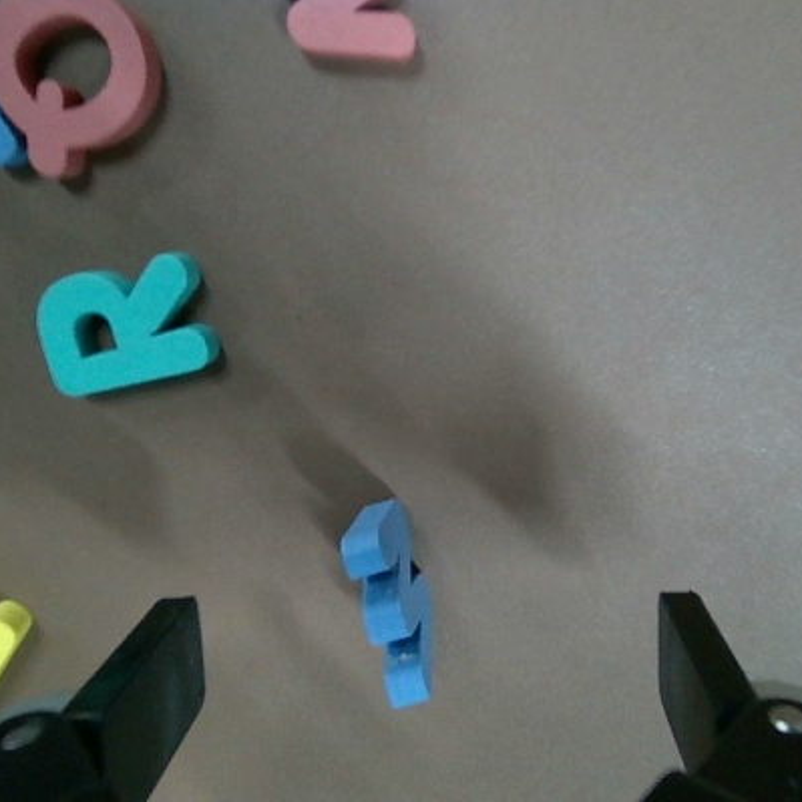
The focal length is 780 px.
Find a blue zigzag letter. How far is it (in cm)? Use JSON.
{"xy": [388, 614], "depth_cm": 15.4}
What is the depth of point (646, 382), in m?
0.18
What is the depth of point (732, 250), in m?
0.17
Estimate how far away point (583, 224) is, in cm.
17.2
